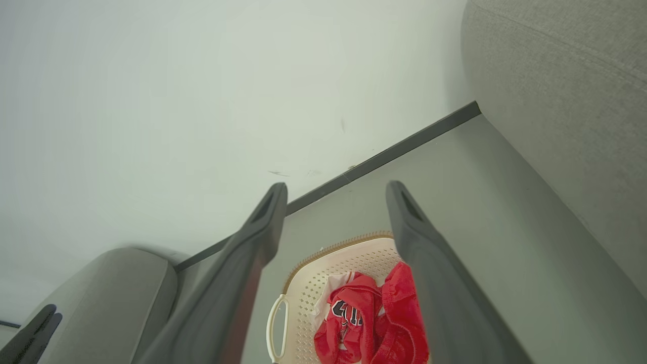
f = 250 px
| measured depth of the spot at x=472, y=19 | 34.8 cm. |
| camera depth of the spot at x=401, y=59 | 52.0 cm. |
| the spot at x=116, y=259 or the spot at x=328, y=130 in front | The spot at x=328, y=130. |
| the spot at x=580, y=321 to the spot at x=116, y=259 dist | 132.2 cm. |
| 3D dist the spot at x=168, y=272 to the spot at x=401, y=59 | 115.5 cm. |
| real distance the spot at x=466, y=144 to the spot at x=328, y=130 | 33.9 cm. |
